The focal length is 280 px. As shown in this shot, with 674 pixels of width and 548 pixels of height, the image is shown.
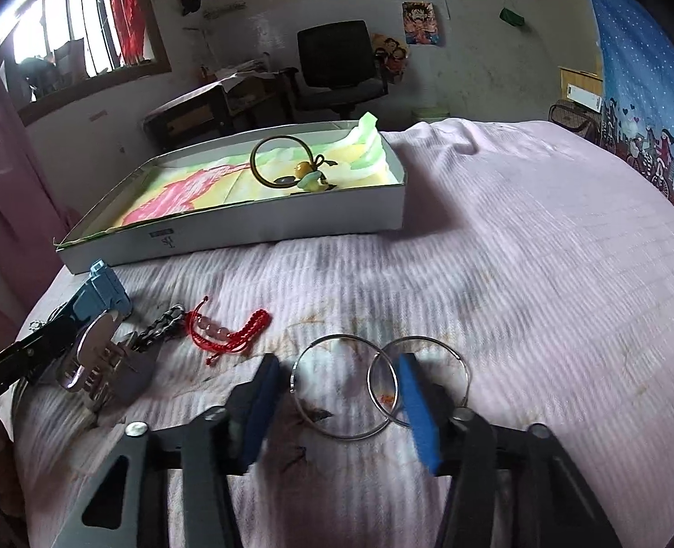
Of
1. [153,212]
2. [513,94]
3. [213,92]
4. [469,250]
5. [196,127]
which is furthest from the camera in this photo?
[513,94]

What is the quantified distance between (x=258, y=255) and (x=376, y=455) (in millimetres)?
148

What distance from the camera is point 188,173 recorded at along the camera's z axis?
356mm

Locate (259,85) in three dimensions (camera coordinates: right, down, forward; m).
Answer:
(-0.414, -1.019, 1.210)

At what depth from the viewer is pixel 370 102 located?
178.1 cm

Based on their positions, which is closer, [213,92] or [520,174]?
[520,174]

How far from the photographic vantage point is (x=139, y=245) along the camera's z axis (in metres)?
0.186

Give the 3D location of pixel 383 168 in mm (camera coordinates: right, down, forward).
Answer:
(45, -101, 251)

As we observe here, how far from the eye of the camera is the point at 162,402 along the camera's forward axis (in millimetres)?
106

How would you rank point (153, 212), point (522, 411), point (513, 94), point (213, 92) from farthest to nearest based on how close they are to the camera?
point (513, 94)
point (213, 92)
point (153, 212)
point (522, 411)

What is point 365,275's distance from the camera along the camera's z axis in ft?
0.506

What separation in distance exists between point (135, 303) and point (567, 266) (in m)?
0.303

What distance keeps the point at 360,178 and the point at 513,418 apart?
23.8 centimetres

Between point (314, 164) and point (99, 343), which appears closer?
point (99, 343)

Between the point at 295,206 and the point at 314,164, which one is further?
the point at 314,164

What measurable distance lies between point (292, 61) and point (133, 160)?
133.6 cm

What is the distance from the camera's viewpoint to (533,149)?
0.323 meters

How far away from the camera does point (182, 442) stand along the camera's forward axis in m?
0.061

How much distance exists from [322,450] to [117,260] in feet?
0.779

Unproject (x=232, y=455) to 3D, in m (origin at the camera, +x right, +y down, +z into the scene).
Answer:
(-0.029, 0.049, 0.060)

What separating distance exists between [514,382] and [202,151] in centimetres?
46.4

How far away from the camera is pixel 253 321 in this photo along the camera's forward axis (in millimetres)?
140

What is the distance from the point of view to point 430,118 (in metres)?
1.476
